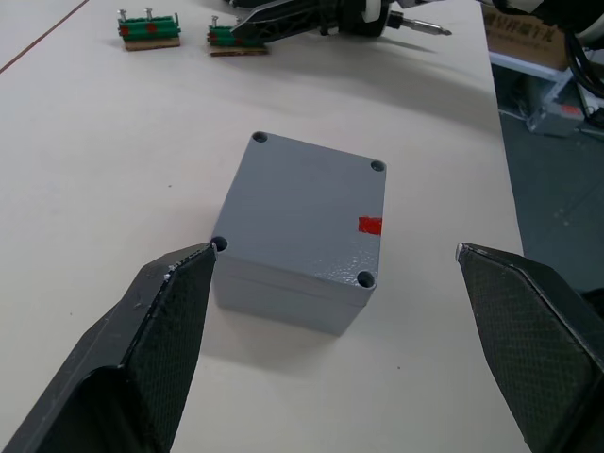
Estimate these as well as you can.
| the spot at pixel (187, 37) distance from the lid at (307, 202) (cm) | 24 |
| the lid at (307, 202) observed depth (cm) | 17 |
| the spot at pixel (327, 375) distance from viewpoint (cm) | 18 |
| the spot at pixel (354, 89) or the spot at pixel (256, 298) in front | spot at pixel (256, 298) |
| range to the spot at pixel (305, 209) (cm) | 17 |
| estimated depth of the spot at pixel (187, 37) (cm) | 33 |
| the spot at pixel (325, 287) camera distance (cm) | 15 |
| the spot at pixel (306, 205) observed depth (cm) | 17 |
